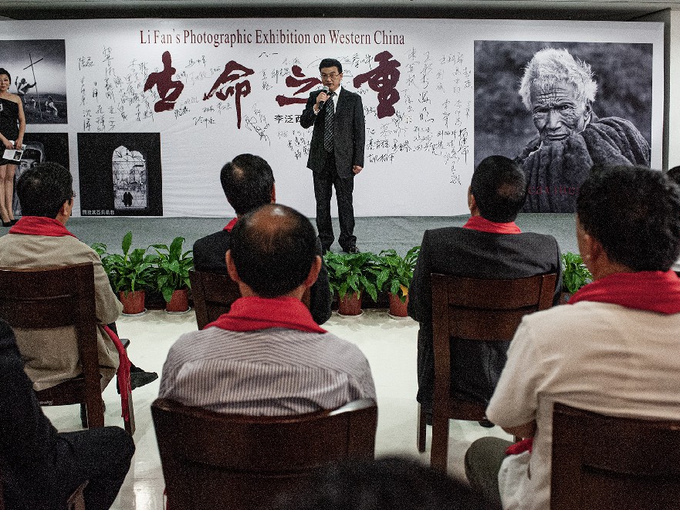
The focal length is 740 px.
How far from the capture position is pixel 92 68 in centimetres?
680

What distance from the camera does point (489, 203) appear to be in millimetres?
2155

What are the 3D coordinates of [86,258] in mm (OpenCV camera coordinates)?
(-778, 12, 2259)

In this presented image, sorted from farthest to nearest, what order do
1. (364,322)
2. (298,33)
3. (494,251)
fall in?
(298,33) > (364,322) > (494,251)

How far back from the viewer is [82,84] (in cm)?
680

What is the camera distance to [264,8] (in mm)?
7226

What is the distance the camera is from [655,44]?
722 centimetres

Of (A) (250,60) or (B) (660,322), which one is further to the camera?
(A) (250,60)

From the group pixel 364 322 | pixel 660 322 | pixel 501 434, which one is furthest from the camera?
pixel 364 322

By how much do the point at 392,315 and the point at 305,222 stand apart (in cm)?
259

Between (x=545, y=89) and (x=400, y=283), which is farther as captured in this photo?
(x=545, y=89)

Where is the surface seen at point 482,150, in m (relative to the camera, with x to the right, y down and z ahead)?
(1.36, -1.00, 7.09)

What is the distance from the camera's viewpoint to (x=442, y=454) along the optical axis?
2.14 metres

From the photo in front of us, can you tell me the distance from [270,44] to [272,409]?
20.0ft

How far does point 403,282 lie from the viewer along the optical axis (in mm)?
3986

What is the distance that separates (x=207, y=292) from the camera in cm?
217

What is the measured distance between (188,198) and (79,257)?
479cm

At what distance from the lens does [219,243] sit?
7.29 ft

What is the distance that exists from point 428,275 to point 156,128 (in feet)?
17.4

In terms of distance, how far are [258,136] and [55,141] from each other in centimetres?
187

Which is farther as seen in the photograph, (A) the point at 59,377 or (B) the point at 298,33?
(B) the point at 298,33

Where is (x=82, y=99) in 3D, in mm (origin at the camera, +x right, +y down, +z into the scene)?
(-2377, -1437, 6803)

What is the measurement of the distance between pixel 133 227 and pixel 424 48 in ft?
10.3
